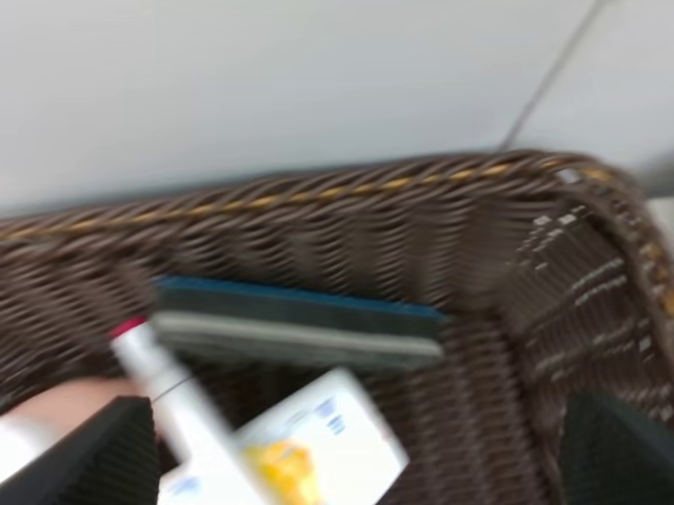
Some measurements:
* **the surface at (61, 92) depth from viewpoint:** 25.2 cm.
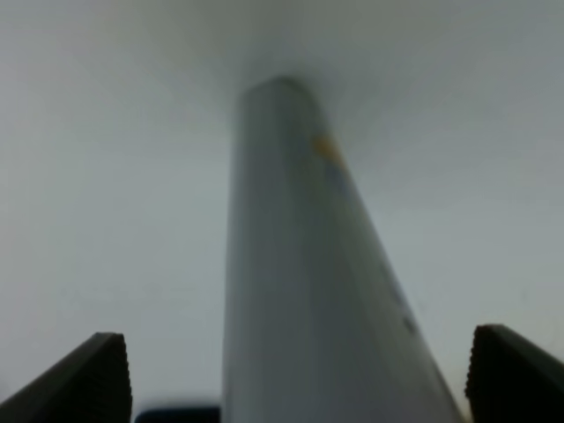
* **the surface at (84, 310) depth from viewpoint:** 20.0 cm.
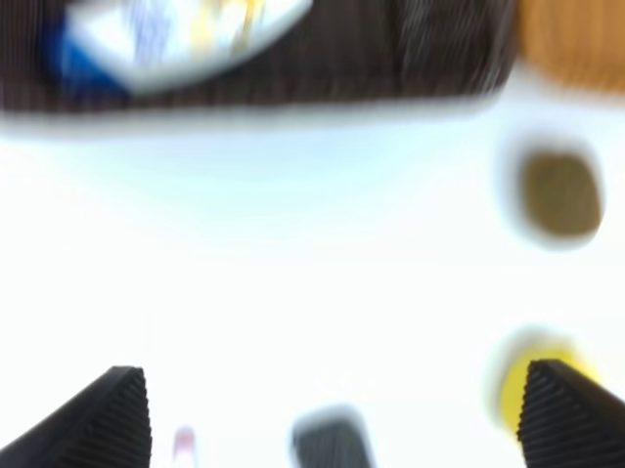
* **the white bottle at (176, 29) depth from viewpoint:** 34.6 cm.
